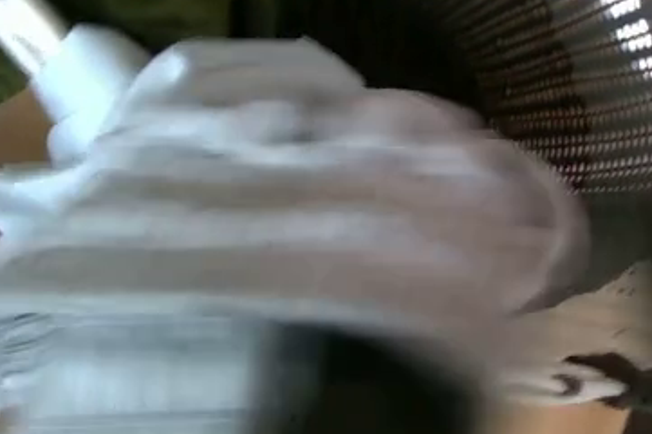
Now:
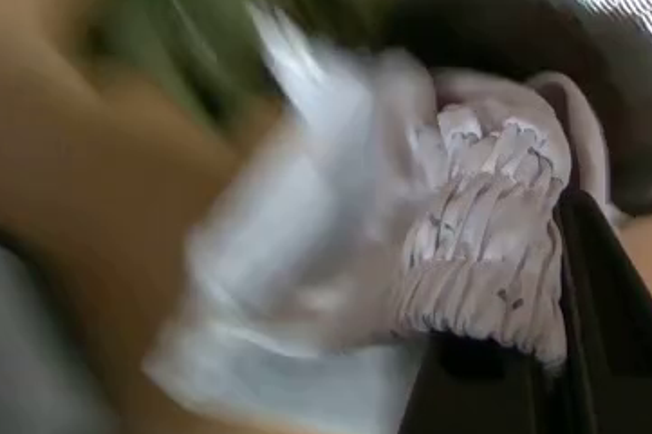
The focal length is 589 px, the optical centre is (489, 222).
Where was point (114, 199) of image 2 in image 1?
out of view
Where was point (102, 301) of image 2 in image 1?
out of view
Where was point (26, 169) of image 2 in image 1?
out of view
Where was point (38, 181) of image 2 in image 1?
out of view
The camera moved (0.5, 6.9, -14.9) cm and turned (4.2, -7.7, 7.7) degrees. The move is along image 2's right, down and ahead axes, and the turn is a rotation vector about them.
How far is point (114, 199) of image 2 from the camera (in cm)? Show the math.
Same point in image 1: out of view, so can't triangulate
Estimated depth: about 67.4 cm
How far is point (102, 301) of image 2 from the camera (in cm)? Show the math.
Same point in image 1: out of view, so can't triangulate
Estimated depth: about 65.8 cm
